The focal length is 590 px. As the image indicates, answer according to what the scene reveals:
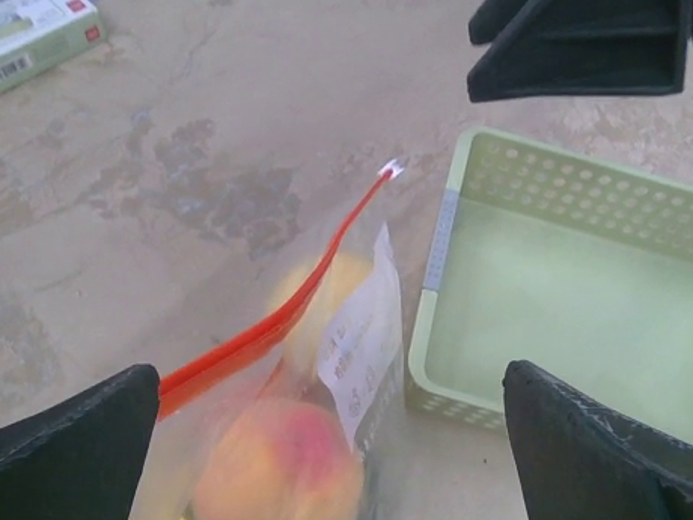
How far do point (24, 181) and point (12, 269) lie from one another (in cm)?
7.8

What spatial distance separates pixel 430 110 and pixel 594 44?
337 mm

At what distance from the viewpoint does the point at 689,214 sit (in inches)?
17.76

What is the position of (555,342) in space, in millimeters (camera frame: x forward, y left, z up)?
(453, -164, -65)

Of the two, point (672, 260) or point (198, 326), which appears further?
point (672, 260)

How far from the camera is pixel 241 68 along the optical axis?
0.551 m

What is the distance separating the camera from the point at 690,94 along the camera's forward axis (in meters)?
0.602

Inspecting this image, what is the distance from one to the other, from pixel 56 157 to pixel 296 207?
0.201 meters

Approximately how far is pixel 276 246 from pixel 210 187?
77mm

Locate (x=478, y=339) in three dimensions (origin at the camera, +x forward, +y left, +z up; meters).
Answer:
(0.448, -0.102, -0.062)

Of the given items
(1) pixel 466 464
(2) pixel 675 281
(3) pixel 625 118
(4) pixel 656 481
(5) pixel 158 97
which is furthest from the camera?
(3) pixel 625 118

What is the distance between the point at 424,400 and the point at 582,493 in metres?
0.295

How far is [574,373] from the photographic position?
0.443 metres

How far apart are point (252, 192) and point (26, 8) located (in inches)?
10.02

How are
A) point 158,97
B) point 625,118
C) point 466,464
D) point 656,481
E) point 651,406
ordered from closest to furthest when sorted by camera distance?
point 656,481, point 466,464, point 651,406, point 158,97, point 625,118

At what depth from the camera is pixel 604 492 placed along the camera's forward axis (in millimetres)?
89

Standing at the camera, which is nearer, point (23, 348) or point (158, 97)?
point (23, 348)

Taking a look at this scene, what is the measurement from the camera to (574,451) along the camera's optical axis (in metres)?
0.100

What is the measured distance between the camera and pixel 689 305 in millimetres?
480

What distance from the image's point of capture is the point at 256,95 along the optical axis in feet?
1.767

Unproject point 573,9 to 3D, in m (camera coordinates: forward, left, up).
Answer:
(0.215, -0.083, 0.092)

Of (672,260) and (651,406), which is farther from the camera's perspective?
(672,260)

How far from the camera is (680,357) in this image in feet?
1.502
